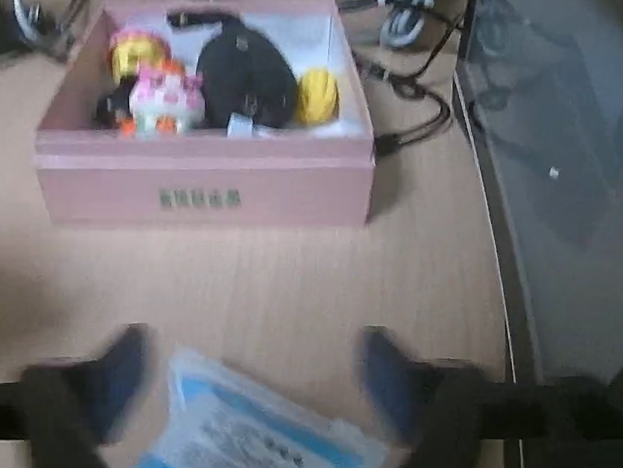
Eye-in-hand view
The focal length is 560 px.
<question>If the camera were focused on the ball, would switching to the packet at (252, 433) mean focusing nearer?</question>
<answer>Yes</answer>
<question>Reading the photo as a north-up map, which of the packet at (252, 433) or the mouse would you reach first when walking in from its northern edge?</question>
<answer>The mouse</answer>
